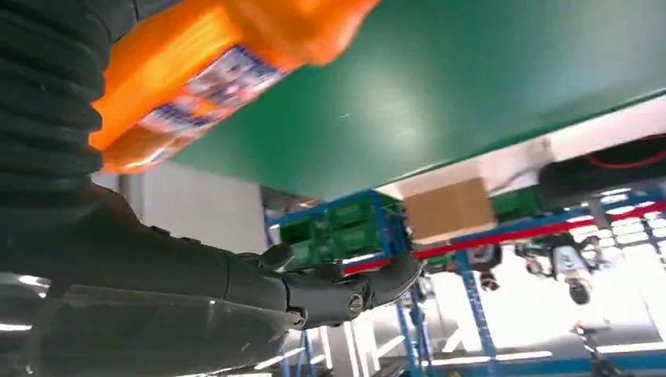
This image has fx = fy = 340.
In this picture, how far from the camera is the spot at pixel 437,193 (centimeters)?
about 89.4 cm
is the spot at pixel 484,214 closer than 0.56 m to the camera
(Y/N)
N
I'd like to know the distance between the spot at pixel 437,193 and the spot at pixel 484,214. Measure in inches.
about 4.9 in
